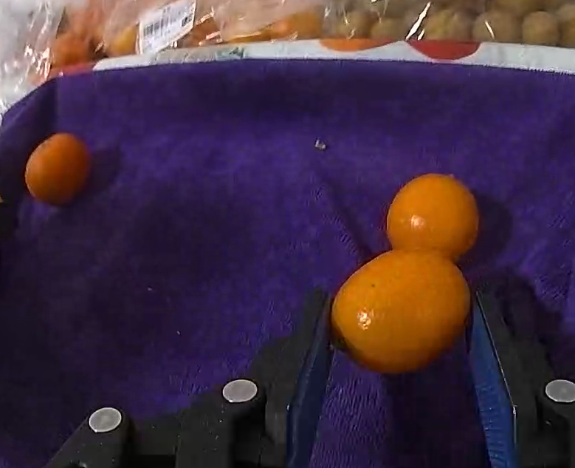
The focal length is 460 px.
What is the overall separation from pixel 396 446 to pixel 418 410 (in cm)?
1.3

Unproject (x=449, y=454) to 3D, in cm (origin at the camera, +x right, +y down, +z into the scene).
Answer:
(4.2, 6.5, 11.4)

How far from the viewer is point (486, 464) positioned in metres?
0.108

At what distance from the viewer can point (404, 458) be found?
0.118 meters

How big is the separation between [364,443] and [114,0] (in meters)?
0.341

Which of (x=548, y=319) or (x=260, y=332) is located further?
(x=260, y=332)

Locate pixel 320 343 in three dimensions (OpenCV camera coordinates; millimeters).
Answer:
(7, 25, 101)

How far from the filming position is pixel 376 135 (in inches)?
7.49

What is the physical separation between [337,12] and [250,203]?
0.129 m

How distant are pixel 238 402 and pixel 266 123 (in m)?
0.158

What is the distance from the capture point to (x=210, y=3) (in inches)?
10.64

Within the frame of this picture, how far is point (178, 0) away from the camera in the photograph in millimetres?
287

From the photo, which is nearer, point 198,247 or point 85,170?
point 198,247

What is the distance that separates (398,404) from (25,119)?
10.67 inches

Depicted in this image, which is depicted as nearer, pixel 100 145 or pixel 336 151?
pixel 336 151

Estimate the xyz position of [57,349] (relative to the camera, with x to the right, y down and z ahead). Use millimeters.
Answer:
(-103, 51, 178)

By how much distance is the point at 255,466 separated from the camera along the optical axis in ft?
0.234

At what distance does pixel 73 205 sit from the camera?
0.233 m

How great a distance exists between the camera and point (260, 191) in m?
0.198

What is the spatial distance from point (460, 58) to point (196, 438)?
177mm

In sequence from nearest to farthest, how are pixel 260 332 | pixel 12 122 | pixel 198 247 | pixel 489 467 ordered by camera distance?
pixel 489 467 → pixel 260 332 → pixel 198 247 → pixel 12 122

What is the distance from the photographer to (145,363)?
0.163 meters

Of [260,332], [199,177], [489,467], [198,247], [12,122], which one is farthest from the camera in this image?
[12,122]
